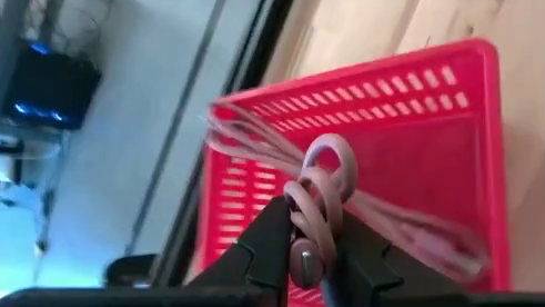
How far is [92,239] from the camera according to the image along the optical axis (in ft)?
7.355

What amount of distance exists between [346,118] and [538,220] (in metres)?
0.102

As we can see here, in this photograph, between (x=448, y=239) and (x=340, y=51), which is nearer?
(x=448, y=239)

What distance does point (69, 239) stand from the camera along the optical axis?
2.448 m

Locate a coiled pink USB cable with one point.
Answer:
(321,194)

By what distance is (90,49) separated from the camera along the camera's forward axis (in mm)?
2663

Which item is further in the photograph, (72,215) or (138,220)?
(72,215)

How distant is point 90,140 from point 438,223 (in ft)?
8.727

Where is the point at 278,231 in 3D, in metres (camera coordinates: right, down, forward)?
(0.001, 0.018, 0.081)

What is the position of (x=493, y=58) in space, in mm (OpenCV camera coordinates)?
(81, -35, 132)

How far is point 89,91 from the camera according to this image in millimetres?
2530

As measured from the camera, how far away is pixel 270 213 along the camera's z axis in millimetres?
94

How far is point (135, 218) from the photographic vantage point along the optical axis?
6.455ft

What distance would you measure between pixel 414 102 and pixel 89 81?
2735 millimetres

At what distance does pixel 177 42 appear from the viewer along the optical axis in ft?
6.539

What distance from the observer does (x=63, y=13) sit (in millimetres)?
2537

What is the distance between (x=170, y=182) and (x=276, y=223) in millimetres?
1823

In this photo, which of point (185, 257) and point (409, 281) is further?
point (185, 257)
